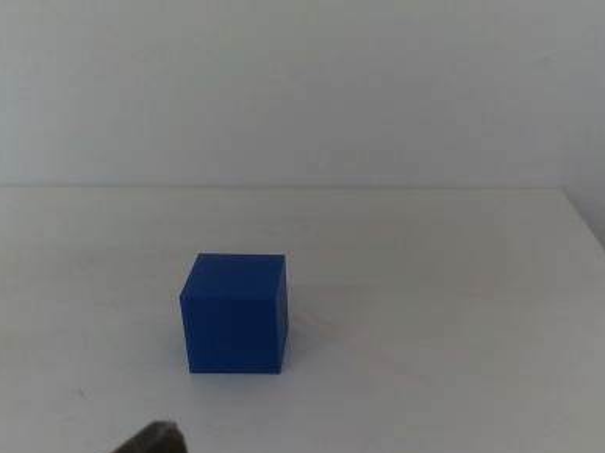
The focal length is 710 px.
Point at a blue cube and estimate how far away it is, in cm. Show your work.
Pixel: (235, 306)
Opposite edges: (234, 255), (234, 372)
Span in the image = 372 − 255 = 117 px
Real span ≈ 6.8 cm
Distance = focal length × real span ÷ span in the image = 710 × 6.8 ÷ 117 = 41.3 cm
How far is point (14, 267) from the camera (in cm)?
50.6
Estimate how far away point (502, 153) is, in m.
0.656
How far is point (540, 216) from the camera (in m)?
0.620
